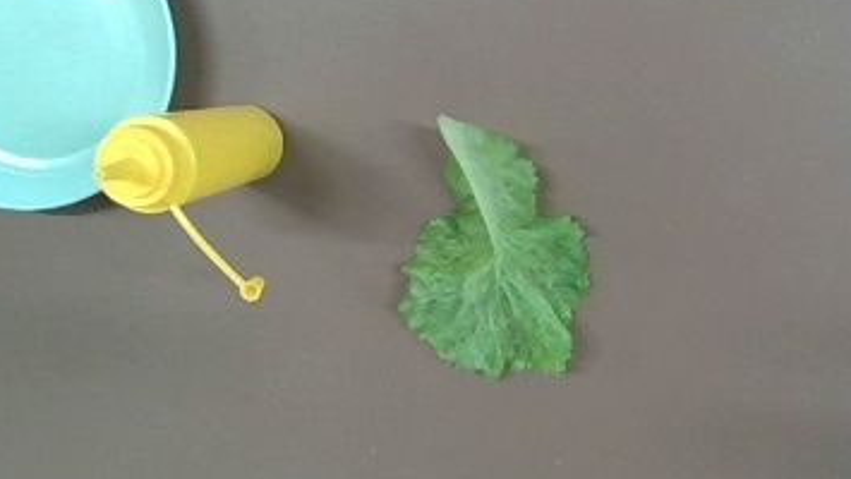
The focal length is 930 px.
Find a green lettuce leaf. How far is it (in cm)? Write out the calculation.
Position in the image: (495, 276)
Edges: (474, 372), (524, 155)
Span in the image = √((524 - 474)² + (372 - 155)²) = 223 px
Real span ≈ 14.3 cm
Distance = focal length × real span / span in the image = 930 × 14.3 / 223 = 59.6 cm
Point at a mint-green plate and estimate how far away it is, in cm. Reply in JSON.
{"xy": [8, 41], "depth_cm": 56.7}
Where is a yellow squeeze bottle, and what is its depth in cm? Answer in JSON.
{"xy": [195, 156], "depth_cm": 44.8}
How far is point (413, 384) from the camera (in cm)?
60.0
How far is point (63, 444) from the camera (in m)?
0.61
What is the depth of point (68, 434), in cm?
61.2
